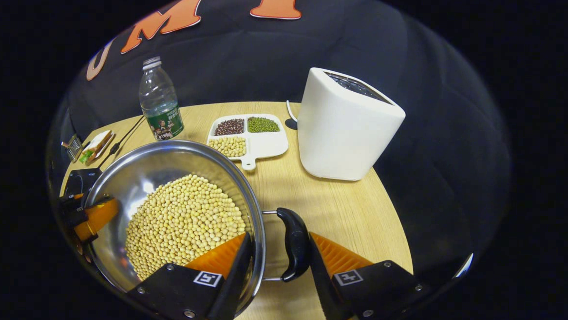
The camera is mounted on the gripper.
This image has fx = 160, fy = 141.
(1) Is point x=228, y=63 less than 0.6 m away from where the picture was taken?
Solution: Yes
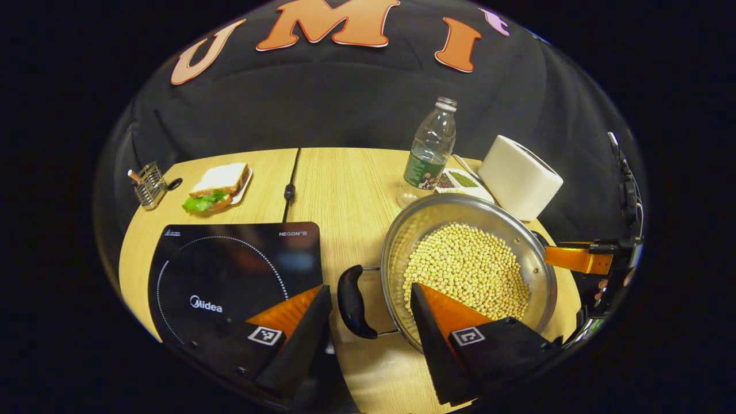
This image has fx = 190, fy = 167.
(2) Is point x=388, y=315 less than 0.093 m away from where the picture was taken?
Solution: No
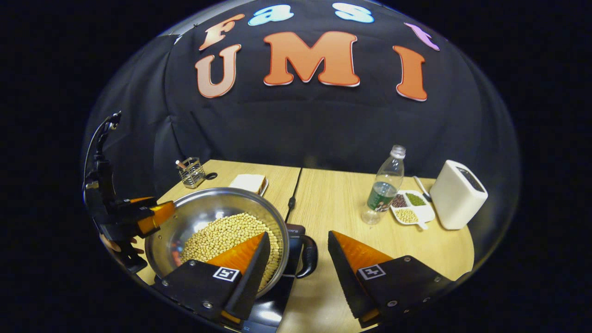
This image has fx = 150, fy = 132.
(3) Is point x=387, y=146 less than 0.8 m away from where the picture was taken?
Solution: Yes
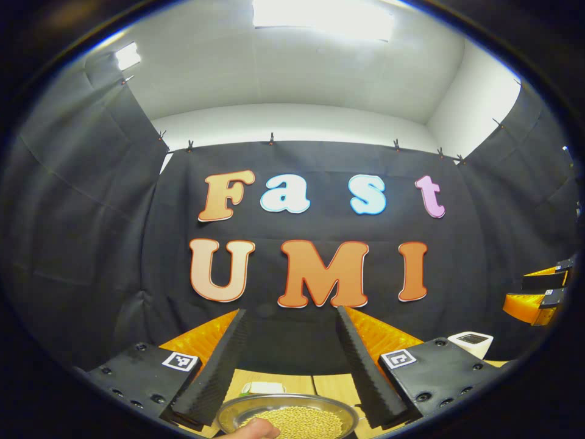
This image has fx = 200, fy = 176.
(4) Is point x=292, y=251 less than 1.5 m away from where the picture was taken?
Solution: Yes
